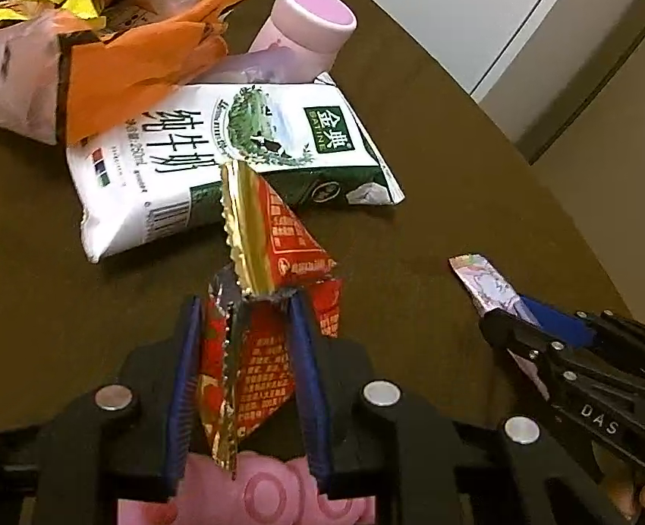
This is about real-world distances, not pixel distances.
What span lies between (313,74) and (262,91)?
62 millimetres

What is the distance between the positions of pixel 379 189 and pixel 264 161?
0.242ft

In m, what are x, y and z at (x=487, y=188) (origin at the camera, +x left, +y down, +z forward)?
(-0.132, -0.055, 0.350)

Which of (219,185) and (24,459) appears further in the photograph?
(219,185)

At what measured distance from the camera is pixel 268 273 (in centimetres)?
11.4

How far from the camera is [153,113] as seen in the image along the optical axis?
0.17 metres

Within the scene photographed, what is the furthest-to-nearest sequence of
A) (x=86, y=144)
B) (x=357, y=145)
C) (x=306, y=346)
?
(x=357, y=145)
(x=86, y=144)
(x=306, y=346)

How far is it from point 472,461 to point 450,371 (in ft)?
0.55

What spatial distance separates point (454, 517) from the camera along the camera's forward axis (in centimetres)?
5.7

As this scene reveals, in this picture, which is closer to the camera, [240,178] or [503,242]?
[240,178]

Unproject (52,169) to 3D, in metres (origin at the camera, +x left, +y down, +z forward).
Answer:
(0.116, -0.038, 0.174)

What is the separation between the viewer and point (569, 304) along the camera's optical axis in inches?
12.87

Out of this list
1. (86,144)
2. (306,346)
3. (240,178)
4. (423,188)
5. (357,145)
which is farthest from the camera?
(423,188)

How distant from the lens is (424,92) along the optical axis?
0.39 m

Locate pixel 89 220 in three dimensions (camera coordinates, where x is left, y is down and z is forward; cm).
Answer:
(8.4, -1.4, 15.5)

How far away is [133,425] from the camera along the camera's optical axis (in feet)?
0.24

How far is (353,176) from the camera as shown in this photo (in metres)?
0.23

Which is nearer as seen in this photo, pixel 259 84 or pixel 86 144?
pixel 86 144

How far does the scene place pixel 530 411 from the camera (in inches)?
9.59

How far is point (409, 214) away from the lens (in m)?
0.28

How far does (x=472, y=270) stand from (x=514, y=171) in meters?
0.17

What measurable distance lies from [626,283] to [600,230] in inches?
6.10

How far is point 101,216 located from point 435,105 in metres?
0.32
